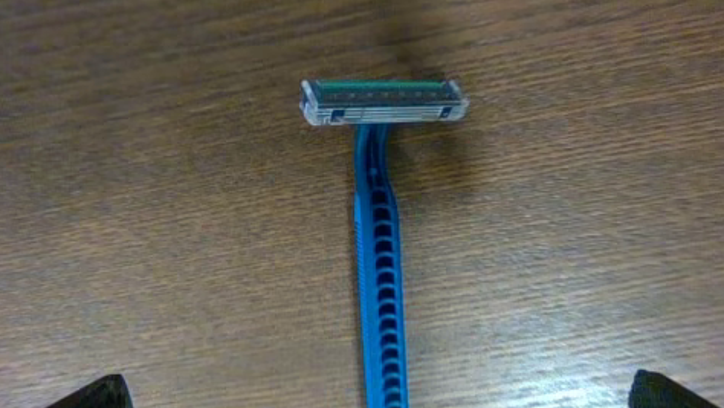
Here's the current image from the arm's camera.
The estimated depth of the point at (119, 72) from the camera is 15 cm.
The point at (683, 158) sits 14 cm from the camera.
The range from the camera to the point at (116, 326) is 15 cm.
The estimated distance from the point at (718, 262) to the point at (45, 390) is 21 cm.
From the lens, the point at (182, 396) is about 16 cm away.
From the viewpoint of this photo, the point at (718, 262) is 15 cm away.
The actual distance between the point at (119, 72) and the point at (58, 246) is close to 6 cm.
